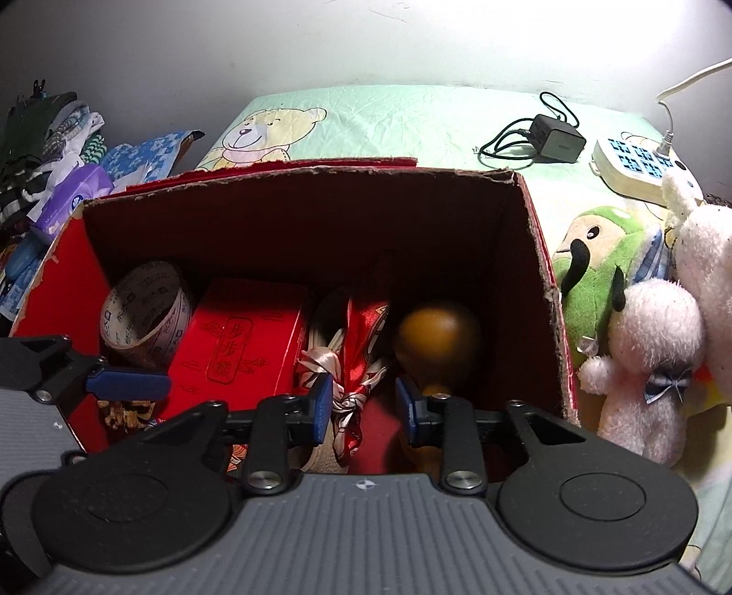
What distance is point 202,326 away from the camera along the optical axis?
0.704 feet

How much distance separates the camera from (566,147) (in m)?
0.337

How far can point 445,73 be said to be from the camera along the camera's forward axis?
1.574 feet

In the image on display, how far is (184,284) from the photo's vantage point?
0.716ft

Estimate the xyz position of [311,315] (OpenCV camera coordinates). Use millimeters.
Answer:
(-37, 13, 228)

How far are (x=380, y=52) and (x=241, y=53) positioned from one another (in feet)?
0.821

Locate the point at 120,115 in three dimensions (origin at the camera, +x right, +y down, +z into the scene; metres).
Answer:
(-0.575, -0.423, 0.552)

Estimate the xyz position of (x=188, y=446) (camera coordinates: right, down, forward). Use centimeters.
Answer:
(-3.9, 3.3, 6.2)

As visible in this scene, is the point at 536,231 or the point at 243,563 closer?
the point at 243,563

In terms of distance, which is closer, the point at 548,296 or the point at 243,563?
the point at 243,563

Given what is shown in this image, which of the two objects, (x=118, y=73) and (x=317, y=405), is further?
(x=118, y=73)

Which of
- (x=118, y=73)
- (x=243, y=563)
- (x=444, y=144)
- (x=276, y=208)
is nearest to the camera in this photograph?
(x=243, y=563)

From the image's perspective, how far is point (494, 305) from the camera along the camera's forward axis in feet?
0.616

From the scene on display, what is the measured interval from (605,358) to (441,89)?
493mm

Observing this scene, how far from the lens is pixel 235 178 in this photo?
165mm

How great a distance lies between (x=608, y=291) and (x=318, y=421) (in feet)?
0.662

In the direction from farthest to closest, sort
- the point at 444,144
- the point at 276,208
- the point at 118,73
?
the point at 118,73 → the point at 444,144 → the point at 276,208

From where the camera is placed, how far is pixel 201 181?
0.168 m

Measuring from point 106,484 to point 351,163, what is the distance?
0.163m

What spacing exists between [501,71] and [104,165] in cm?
78.6

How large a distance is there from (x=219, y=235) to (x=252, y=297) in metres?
0.048

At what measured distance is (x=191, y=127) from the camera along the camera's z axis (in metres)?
0.598

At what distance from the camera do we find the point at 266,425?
7.8 centimetres
